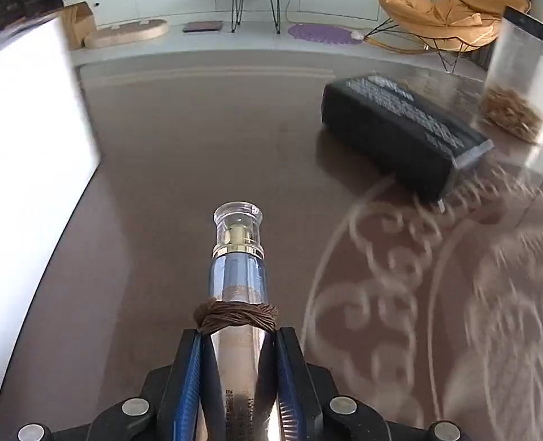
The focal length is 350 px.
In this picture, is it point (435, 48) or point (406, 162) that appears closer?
point (406, 162)

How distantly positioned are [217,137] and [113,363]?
0.515ft

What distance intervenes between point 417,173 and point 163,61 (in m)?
0.285

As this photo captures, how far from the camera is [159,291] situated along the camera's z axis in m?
0.141

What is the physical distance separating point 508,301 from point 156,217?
0.616ft

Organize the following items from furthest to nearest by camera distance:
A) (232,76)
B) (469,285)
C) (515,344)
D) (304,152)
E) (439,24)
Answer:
(439,24) > (232,76) > (304,152) > (469,285) > (515,344)

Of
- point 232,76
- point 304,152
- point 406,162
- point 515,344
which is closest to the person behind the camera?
point 515,344

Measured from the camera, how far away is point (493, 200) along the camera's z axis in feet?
0.653

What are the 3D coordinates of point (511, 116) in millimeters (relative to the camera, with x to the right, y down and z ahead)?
(231, -103, 264)

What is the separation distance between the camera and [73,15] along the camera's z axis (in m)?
1.850

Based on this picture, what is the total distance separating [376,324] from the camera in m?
0.135

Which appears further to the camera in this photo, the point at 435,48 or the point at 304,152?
the point at 435,48

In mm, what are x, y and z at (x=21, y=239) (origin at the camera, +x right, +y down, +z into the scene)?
(-116, 7, 132)

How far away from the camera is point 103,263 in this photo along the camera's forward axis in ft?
0.490

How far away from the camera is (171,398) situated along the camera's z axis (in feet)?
0.248

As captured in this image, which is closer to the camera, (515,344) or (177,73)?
(515,344)

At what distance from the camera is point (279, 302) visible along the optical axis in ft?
0.462

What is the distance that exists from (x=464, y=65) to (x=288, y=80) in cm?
223.1

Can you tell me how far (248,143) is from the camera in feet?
0.723

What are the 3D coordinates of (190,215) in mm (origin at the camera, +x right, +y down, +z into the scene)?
(-41, -3, 173)

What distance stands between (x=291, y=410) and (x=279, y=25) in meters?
2.519

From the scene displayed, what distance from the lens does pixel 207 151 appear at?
0.698ft

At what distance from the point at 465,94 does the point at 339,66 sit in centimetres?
14.5
